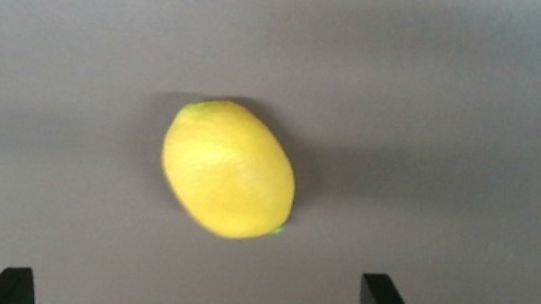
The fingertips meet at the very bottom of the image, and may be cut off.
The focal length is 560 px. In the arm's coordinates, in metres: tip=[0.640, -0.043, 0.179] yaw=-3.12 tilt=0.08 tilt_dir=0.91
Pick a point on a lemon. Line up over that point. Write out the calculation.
Lemon: at (229, 169)
Where the gripper would land: (225, 170)
Offset right in the image ≈ 0.002 m
Offset up in the image ≈ 0.001 m
Image right, in the arm's axes = (cos(yaw), sin(yaw)) = (cos(-3.12), sin(-3.12)) = (-1.000, -0.022)
Image up, in the arm's axes = (-sin(yaw), cos(yaw)) = (0.022, -1.000)
Move = offset right × image right + offset up × image up = 0.002 × (-1.000, -0.022) + 0.001 × (0.022, -1.000) = (-0.002, -0.001) m
Target = tip + move = (0.640, -0.043) + (-0.002, -0.001) = (0.638, -0.044) m
Length of the move = √((-0.002)² + (-0.001)²) = 0.002 m
Already lined up (within 0.02 m)? 0.002 < 0.02, so yes
